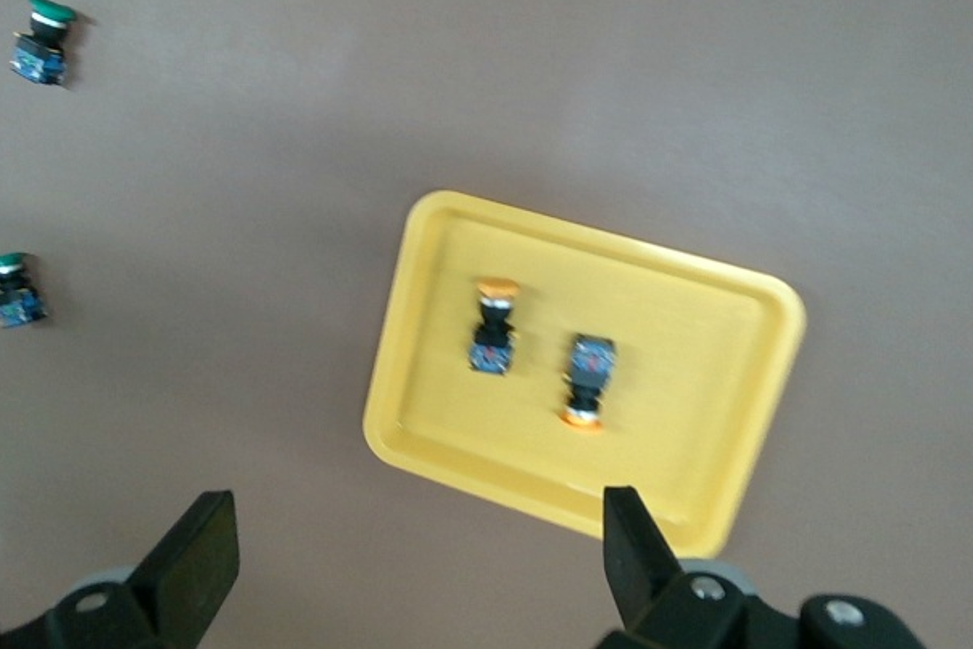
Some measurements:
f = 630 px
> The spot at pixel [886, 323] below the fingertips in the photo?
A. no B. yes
A.
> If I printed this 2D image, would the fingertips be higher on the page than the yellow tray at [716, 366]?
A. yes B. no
B.
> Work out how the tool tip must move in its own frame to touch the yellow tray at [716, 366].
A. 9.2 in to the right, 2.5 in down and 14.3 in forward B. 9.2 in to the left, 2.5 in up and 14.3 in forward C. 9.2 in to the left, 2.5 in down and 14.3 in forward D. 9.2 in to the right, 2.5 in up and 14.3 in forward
A.
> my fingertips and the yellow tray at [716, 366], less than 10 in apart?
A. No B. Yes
A.
